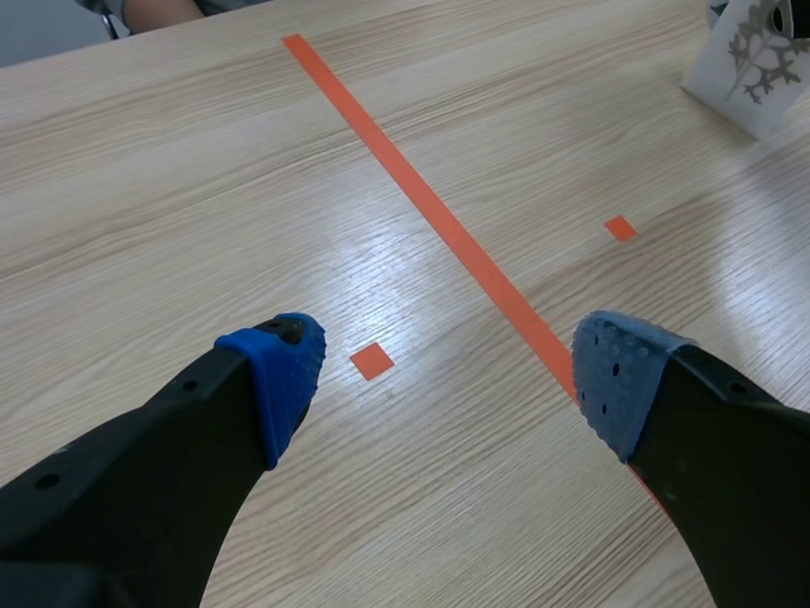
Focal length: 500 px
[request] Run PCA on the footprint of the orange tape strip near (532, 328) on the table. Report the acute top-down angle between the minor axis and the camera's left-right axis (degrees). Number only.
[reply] 37
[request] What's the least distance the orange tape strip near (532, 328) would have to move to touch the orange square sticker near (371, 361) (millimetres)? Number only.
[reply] 80
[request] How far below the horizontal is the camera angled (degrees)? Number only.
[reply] 61
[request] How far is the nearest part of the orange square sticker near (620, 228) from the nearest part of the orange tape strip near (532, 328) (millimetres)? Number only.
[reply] 92
